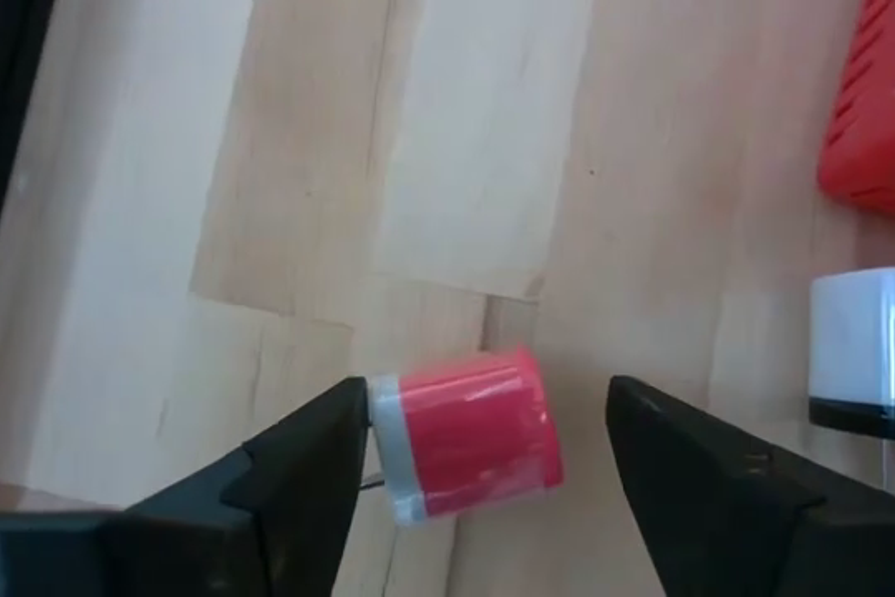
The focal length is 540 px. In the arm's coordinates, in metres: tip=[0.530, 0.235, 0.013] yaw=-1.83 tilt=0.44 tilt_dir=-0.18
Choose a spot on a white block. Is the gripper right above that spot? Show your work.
White block: at (894, 352)
Where the gripper would land: (491, 396)
Gap right in the image ≈ 0.078 m
Gap up in the image ≈ 0.008 m
Image right, in the arm's axes = (cos(yaw), sin(yaw)) = (cos(-1.83), sin(-1.83)) = (-0.256, -0.967)
Image up, in the arm's axes = (-sin(yaw), cos(yaw)) = (0.967, -0.256)
Move = gap right × image right + gap up × image up = 0.078 × (-0.256, -0.967) + 0.008 × (0.967, -0.256) = (-0.012, -0.077) m
New position = tip + move = (0.530, 0.235) + (-0.012, -0.077) = (0.518, 0.158) m
Distance to move = √((-0.012)² + (-0.077)²) = 0.078 m
Lined up (within 0.02 m)? 0.078 ≥ 0.02, so no
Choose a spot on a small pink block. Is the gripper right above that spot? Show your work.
Small pink block: at (468, 433)
Where the gripper would land: (491, 396)
Gap right in the image ≈ -0.005 m
Gap up in the image ≈ -0.006 m
Image right, in the arm's axes = (cos(yaw), sin(yaw)) = (cos(-1.83), sin(-1.83)) = (-0.256, -0.967)
Image up, in the arm's axes = (-sin(yaw), cos(yaw)) = (0.967, -0.256)
Move = gap right × image right + gap up × image up = -0.005 × (-0.256, -0.967) + (-0.006) × (0.967, -0.256) = (-0.005, 0.006) m
New position = tip + move = (0.530, 0.235) + (-0.005, 0.006) = (0.525, 0.241) m
Distance to move = √((-0.005)² + 0.006²) = 0.008 m
Lined up (within 0.02 m)? 0.008 < 0.02, so yes
